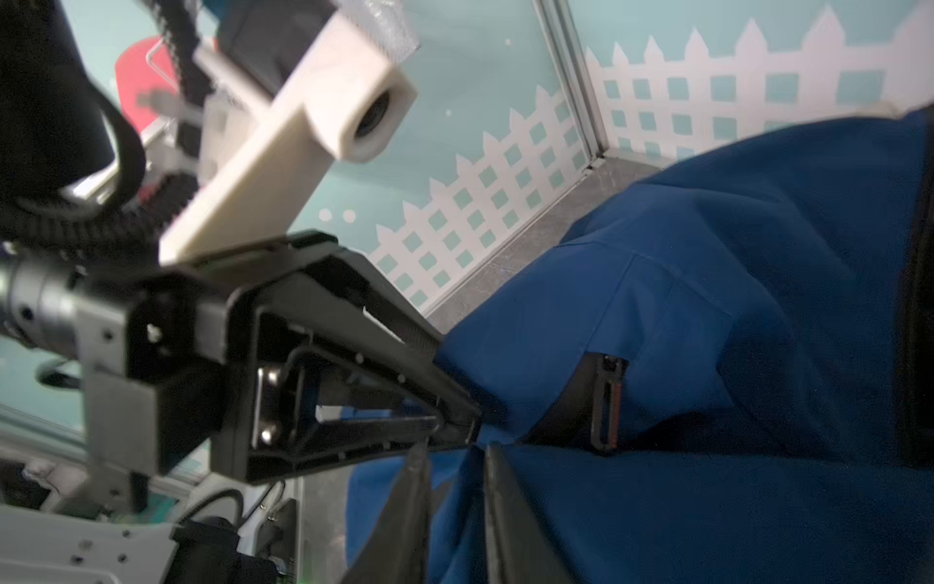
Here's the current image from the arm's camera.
If the items were numbered upward starting from the bottom of the picture, which of the black pocket zipper located at (606,399) or the jacket located at (708,302) gets the larger number?
the jacket

Turn the image a quarter turn counterclockwise. Which of the jacket located at (708,302) or the black pocket zipper located at (606,399) would then be further right?
the black pocket zipper

